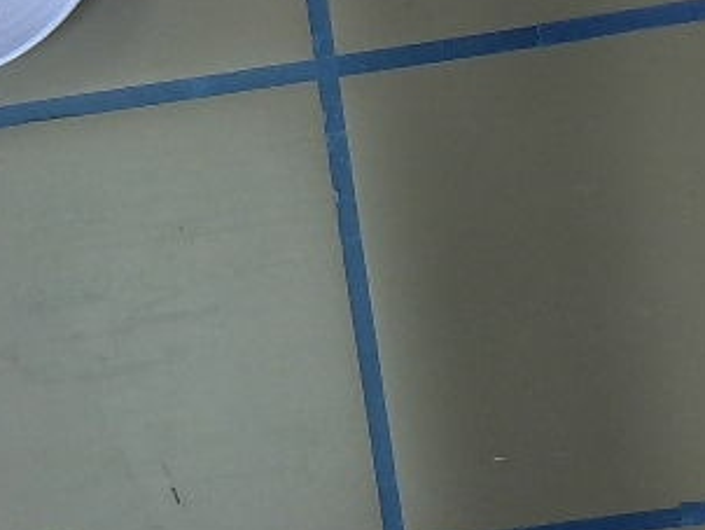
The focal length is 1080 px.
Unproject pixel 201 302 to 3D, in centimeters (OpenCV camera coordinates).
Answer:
(-7.2, 1.8, 51.7)

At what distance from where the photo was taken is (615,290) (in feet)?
1.689

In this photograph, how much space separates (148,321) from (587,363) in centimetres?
21.0

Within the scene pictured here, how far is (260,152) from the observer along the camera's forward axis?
1.643 feet

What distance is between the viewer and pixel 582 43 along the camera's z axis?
489mm

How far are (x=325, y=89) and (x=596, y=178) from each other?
0.132m

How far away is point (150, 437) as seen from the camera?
53.1 cm

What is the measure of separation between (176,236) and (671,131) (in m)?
0.235

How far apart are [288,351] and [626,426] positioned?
166 millimetres

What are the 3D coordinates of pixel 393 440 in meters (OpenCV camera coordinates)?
(0.019, 0.084, 0.531)

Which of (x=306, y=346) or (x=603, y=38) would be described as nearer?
(x=603, y=38)

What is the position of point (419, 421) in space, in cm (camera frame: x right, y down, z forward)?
(3.2, 7.5, 52.9)

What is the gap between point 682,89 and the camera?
0.494m

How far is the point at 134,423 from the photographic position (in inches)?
20.86

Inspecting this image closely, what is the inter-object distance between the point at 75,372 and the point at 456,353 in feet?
0.601

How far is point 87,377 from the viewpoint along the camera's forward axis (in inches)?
20.67

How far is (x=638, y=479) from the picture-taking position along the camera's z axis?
0.535 meters

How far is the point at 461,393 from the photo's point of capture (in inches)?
20.71

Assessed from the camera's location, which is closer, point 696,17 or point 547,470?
point 696,17

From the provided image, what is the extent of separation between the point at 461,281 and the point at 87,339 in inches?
7.12

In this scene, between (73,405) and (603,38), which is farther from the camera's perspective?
(73,405)
